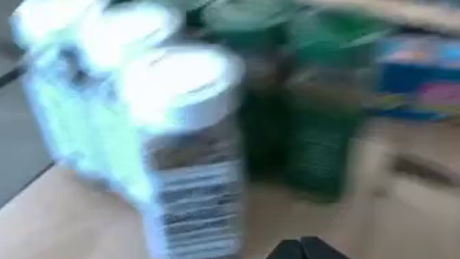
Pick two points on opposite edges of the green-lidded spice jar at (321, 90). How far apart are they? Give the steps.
True size ≈ 9.8 cm
Edges: (293, 186), (344, 13)
Apparent size = √((344 − 293)² + (186 − 13)²) = 180 px
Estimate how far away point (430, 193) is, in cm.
34.4
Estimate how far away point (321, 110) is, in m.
0.221
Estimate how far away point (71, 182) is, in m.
0.281
